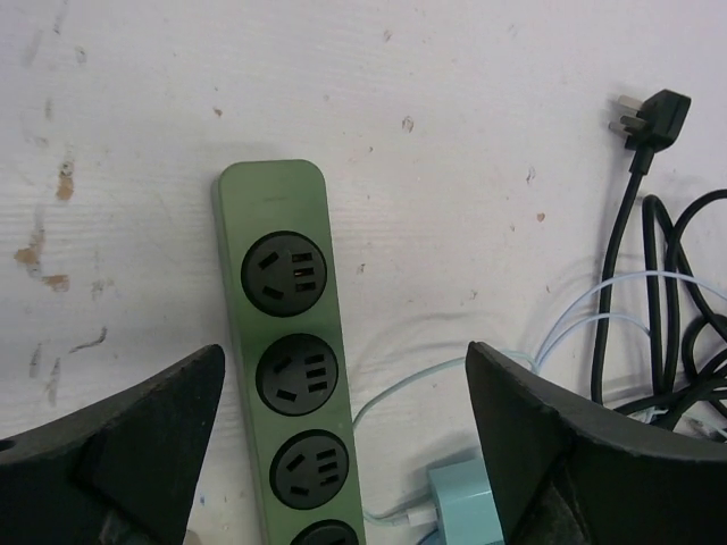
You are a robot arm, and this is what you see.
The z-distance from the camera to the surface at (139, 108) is 18.6 centimeters.
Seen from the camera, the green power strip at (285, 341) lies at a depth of 18.9 centimeters.
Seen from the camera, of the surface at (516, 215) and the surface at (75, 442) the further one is the surface at (516, 215).
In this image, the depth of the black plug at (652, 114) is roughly 28.4 centimeters.
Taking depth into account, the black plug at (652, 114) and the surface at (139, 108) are 30.0 centimeters apart.
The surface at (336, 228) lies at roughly 22.6 centimeters from the camera.
